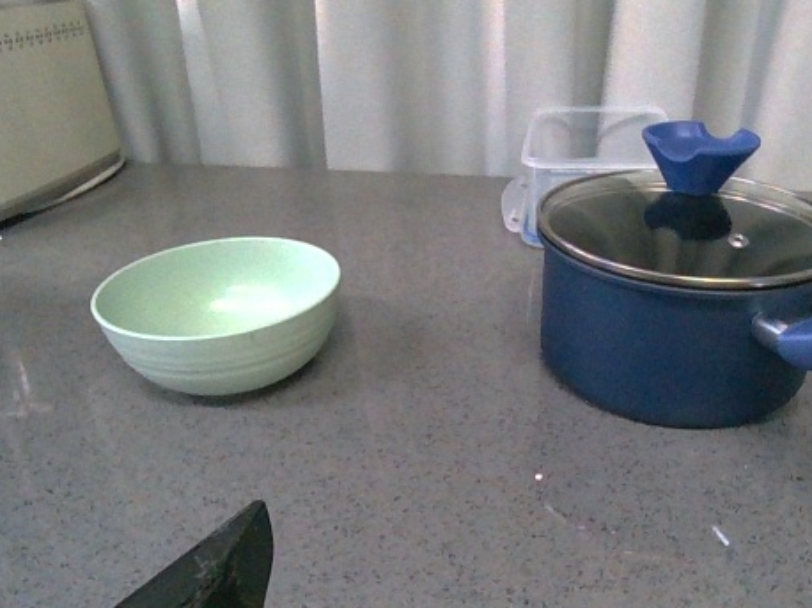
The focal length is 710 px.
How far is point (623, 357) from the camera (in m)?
0.371
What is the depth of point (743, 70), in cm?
71.1
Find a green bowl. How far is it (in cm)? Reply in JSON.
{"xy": [217, 318], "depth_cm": 46.2}
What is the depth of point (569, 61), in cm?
70.3
